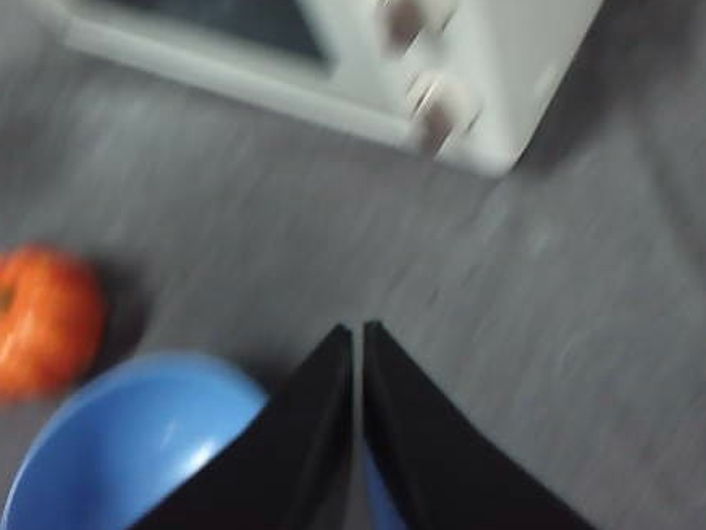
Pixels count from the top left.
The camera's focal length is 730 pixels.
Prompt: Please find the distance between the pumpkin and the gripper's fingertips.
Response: 31.9 cm

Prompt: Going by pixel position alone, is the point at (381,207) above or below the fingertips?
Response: above

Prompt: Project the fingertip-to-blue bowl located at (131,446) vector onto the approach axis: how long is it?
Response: 19.0 cm

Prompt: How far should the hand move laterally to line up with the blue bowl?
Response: 11.3 cm left

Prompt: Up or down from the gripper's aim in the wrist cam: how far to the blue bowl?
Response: 19.1 cm down

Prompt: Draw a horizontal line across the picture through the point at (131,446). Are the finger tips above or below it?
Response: above

